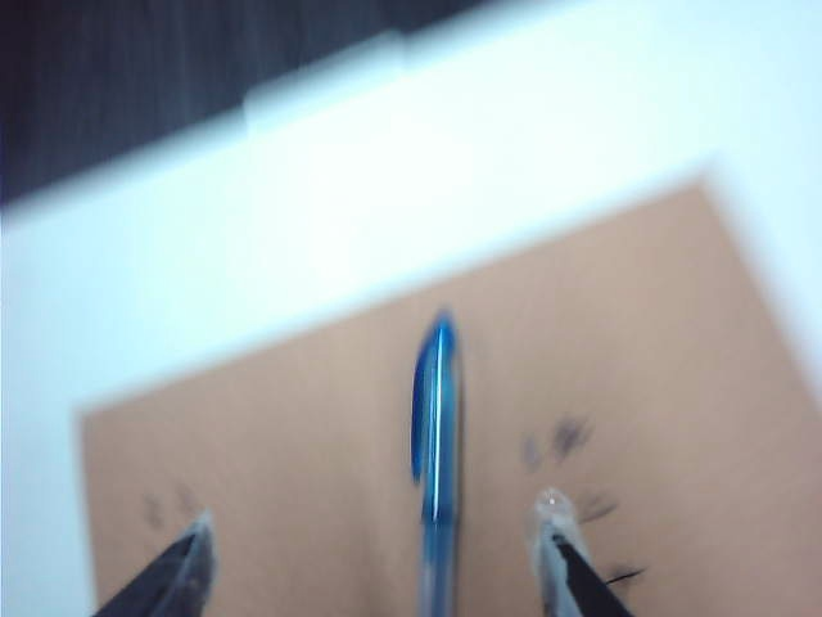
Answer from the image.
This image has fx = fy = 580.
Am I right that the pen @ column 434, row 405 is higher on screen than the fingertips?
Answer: Yes.
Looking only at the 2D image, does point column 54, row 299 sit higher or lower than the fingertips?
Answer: Higher.
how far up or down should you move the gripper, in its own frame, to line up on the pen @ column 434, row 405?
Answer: Down by 52 mm.
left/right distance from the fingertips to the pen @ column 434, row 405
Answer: Right by 13 mm.
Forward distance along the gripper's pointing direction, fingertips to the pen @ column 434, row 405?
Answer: 92 mm.
